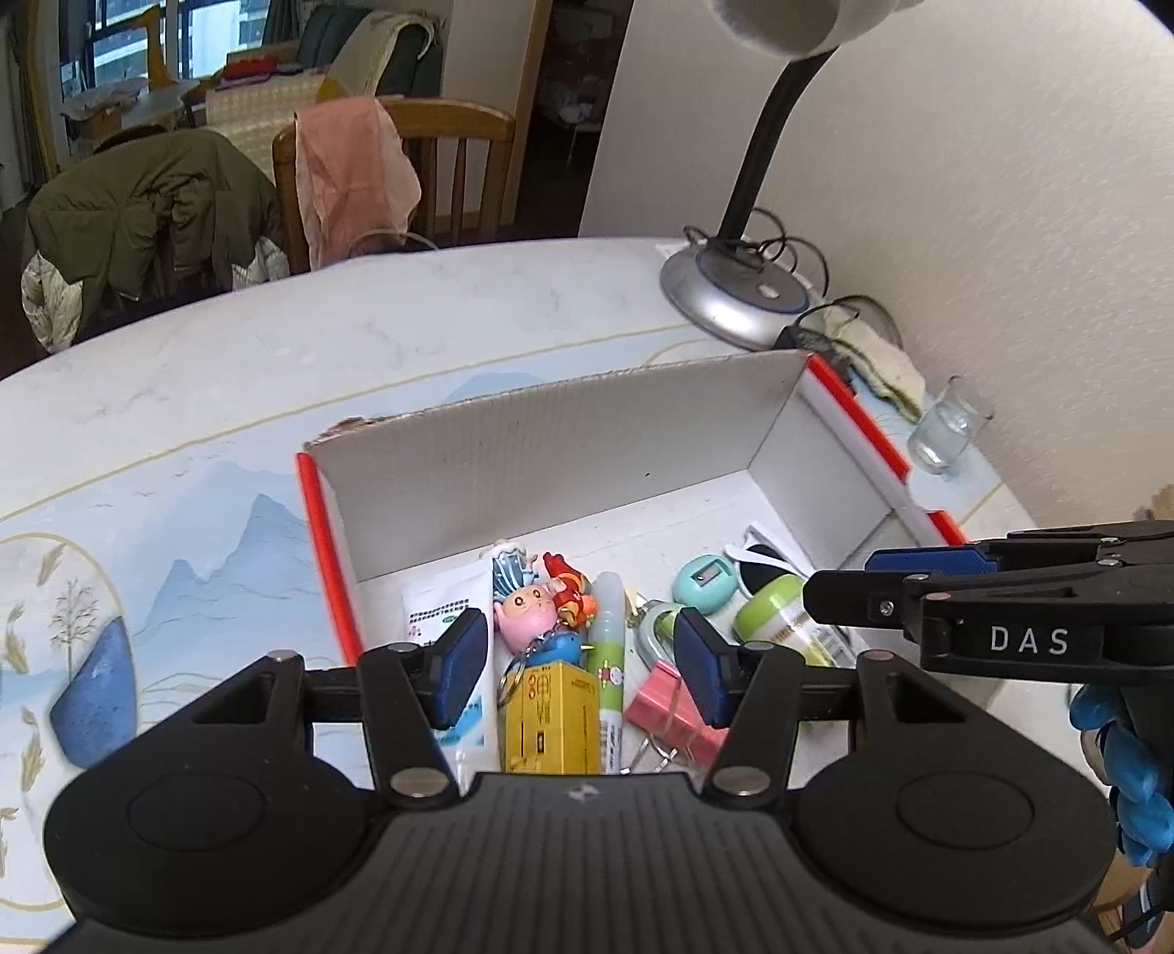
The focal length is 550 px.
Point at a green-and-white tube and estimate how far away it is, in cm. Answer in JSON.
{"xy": [608, 638], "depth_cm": 26.9}
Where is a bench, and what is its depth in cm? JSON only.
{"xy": [293, 352], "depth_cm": 38.1}
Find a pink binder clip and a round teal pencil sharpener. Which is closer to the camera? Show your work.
Pink binder clip: pixel (672, 704), depth ~ 23.7 cm
Round teal pencil sharpener: pixel (704, 583), depth ~ 29.7 cm
Depths: 23.7 < 29.7
Closer: pink binder clip
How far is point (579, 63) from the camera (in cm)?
286.5
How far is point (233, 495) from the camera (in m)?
0.295
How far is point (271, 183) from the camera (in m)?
0.843
